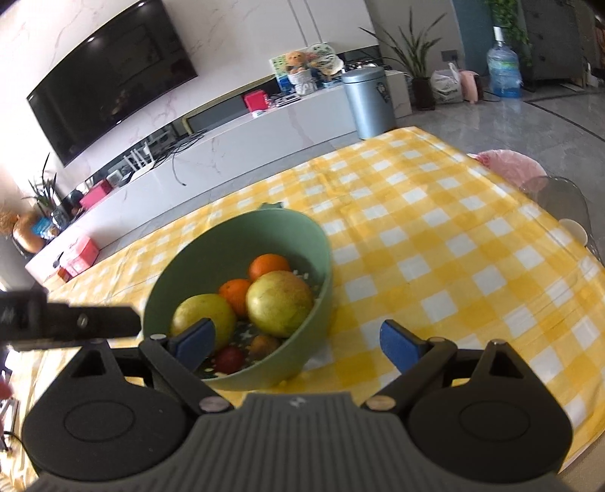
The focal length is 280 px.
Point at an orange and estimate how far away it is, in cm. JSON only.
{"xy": [265, 263], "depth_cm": 29.5}
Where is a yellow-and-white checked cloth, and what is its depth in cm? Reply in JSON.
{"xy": [438, 248], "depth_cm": 28.2}
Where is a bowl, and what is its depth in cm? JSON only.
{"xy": [221, 255], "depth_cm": 32.0}
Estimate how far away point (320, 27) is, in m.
1.367
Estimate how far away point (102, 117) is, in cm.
136.3
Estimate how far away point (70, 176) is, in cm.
160.0
